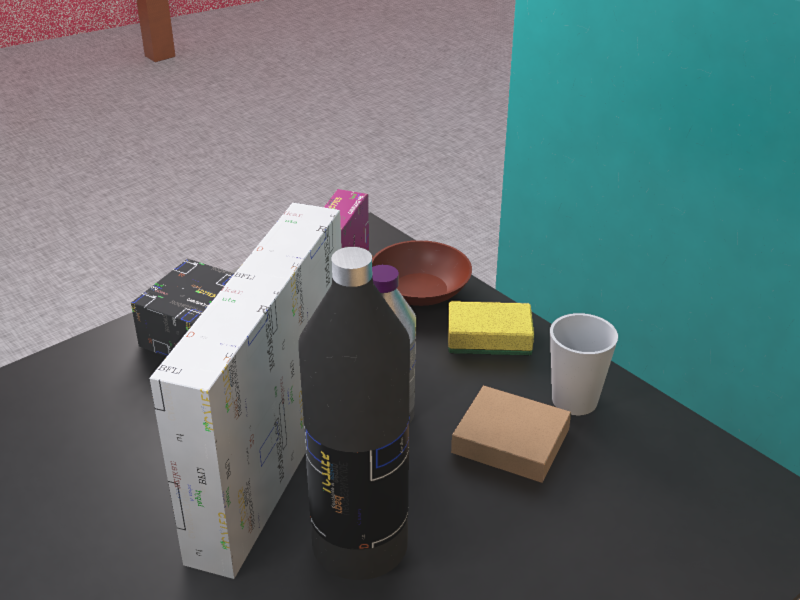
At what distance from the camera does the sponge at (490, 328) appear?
1147 mm
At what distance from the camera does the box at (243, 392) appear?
837 mm
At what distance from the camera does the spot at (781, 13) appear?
1133 mm
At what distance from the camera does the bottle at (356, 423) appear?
788 mm
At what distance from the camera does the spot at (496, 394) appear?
1061 mm
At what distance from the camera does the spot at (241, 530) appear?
890 mm
